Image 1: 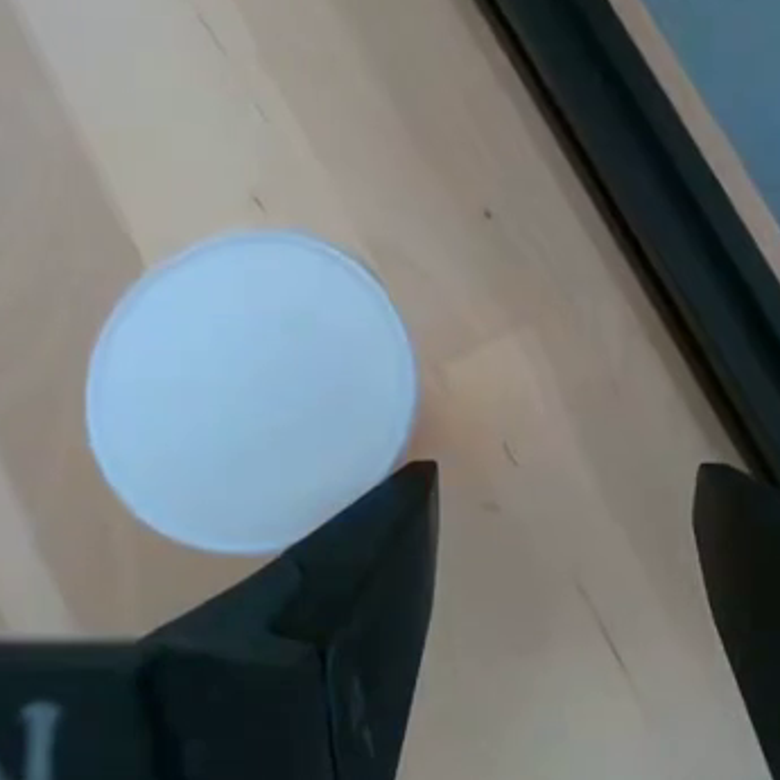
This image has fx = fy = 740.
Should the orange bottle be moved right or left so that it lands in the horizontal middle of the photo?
right

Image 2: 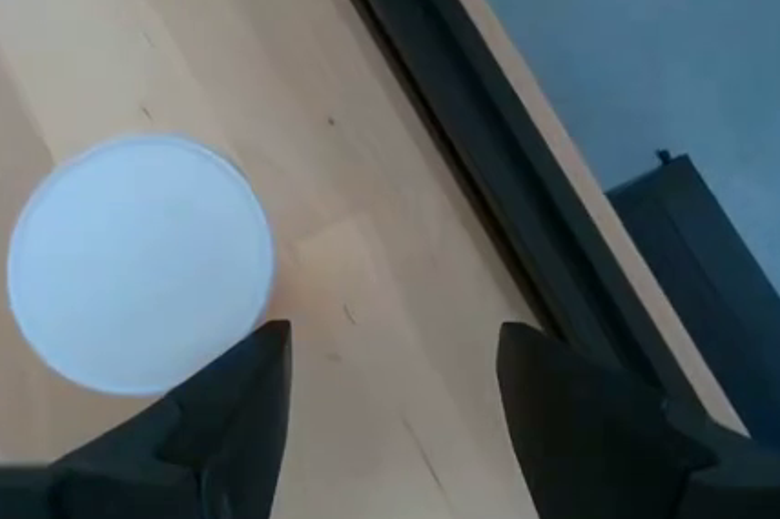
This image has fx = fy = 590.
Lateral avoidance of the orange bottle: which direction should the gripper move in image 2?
right

